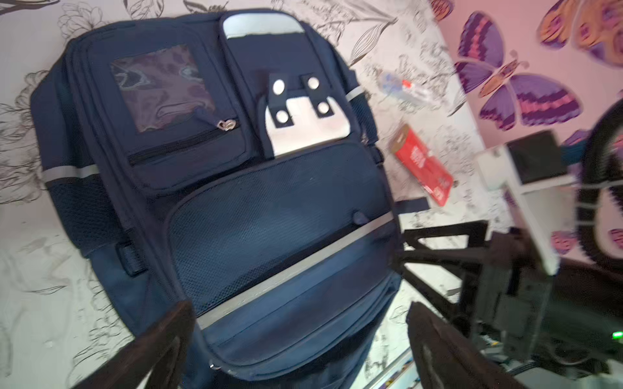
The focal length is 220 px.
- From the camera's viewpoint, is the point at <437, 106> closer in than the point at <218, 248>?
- no
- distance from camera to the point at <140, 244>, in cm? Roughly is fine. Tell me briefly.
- I'd say 19 cm.
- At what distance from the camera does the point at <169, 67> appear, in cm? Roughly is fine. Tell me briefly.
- Approximately 23 cm.
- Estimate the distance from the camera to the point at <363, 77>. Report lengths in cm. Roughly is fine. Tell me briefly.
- Maybe 44 cm.
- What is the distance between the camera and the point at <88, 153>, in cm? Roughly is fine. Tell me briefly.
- Roughly 21 cm.
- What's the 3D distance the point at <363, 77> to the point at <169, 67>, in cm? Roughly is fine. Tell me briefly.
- I'd say 35 cm.
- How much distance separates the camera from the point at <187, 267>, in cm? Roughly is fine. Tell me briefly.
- 18 cm.
